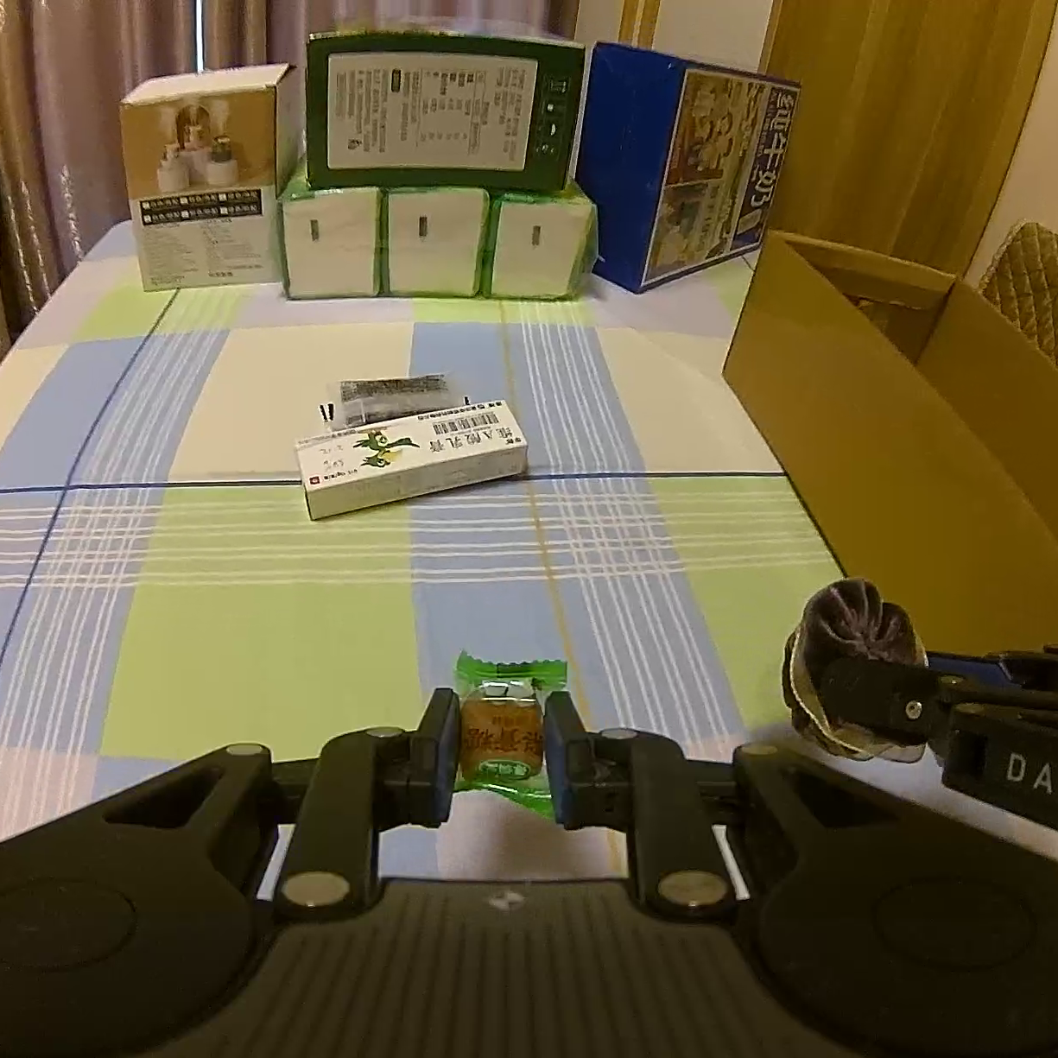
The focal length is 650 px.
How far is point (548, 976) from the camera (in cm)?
4.9
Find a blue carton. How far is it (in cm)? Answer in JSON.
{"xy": [703, 165], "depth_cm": 50.2}
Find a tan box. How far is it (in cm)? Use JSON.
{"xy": [203, 186], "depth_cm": 42.8}
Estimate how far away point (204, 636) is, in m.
0.29
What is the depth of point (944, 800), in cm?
25.9
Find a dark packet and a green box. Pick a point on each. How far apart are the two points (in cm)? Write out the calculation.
Dark packet: at (393, 394), depth ≈ 38.3 cm
Green box: at (440, 113), depth ≈ 39.7 cm
Gap in the image plane ≈ 22.7 cm
Depth gap = 39.7 - 38.3 = 1.4 cm
Distance = √(gap in the image plane² + depth gap²) = √(22.7² + 1.4²) = 22.7 cm
